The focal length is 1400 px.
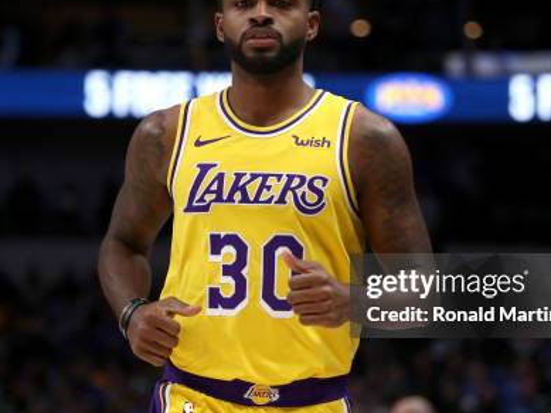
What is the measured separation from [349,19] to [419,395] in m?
6.52

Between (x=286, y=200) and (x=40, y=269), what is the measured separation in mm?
15125

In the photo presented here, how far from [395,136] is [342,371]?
0.70m

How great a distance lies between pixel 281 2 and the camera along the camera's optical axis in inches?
160

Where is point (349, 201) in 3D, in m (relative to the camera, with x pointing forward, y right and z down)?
(4.04, 0.21, -0.01)

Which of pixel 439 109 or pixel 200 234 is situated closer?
pixel 200 234

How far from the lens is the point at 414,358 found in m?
14.7

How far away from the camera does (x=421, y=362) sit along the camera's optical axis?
14.2 meters

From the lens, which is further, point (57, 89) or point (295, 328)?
point (57, 89)

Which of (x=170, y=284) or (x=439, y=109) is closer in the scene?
(x=170, y=284)

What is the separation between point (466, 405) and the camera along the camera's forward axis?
12.8 meters

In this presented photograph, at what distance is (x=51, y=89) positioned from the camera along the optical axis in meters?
15.7

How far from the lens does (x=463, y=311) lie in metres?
4.01

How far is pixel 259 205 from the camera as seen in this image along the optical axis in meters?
3.97

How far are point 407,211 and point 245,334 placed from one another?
592mm

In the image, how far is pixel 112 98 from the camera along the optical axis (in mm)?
15466

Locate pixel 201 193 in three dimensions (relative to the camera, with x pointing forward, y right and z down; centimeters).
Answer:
(403, -21, -4)

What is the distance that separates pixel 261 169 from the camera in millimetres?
4015

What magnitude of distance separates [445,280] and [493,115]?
1156cm

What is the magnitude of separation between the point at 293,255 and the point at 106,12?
1781 cm

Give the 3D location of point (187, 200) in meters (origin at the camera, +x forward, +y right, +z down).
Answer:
(4.05, -0.25, -0.02)
